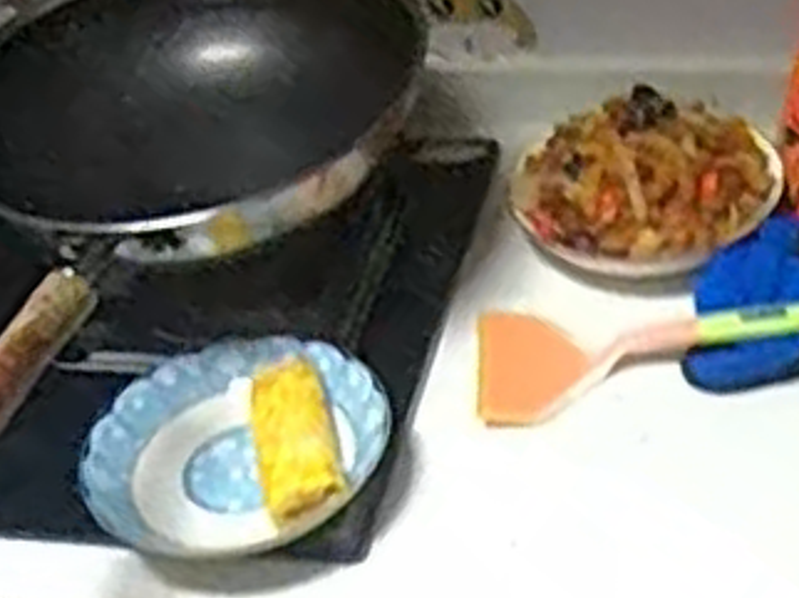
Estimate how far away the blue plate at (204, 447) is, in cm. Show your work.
Endpoints: (80, 495), (390, 403)
Actual size ≈ 20.8 cm
Size in the image = √((390 − 80)² + (495 − 403)²) = 323 px
Focal length ≈ 1390 px
Depth = focal length × actual size ÷ size in the image = 1390 × 20.8 ÷ 323 = 89.5 cm
